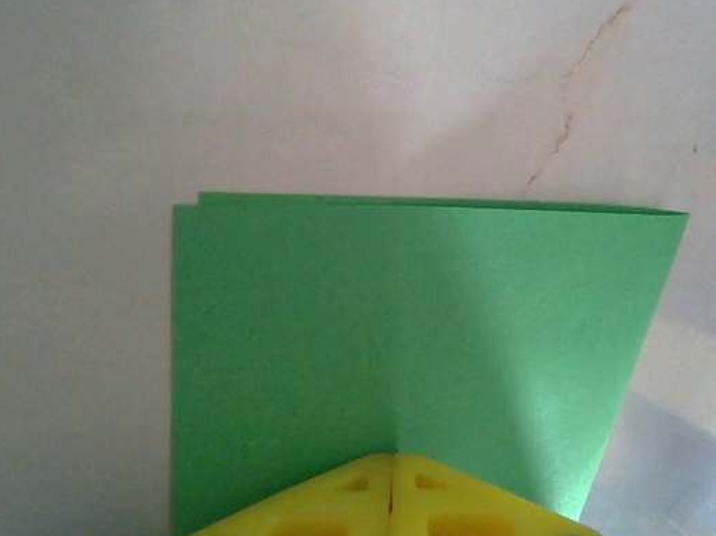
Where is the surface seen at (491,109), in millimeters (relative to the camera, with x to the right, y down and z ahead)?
(19, -23, 78)

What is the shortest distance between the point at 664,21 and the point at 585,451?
0.092 meters

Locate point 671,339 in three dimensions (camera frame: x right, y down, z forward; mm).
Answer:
(80, 18, 135)

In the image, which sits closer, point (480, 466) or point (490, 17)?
point (490, 17)

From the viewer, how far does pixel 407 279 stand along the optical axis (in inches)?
3.12

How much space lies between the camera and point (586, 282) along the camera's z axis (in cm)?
10.1

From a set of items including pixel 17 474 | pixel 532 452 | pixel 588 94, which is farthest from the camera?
pixel 532 452

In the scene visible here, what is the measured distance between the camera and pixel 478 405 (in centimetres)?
9.8

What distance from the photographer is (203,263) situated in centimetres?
6.3

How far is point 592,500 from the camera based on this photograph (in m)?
0.142

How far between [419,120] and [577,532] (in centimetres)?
5.5

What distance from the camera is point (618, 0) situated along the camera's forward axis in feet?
0.278

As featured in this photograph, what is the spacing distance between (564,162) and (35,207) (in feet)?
0.251

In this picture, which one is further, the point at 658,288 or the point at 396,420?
the point at 658,288

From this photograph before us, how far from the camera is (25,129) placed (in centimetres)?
5.0

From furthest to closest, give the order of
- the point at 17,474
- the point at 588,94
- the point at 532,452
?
the point at 532,452
the point at 588,94
the point at 17,474

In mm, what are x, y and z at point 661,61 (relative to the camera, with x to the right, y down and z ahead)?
(55, -37, 95)

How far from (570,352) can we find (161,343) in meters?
0.079

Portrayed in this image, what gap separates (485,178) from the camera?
82 mm

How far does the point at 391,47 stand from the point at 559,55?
0.102 feet

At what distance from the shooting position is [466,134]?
0.254 feet

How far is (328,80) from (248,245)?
2.1cm
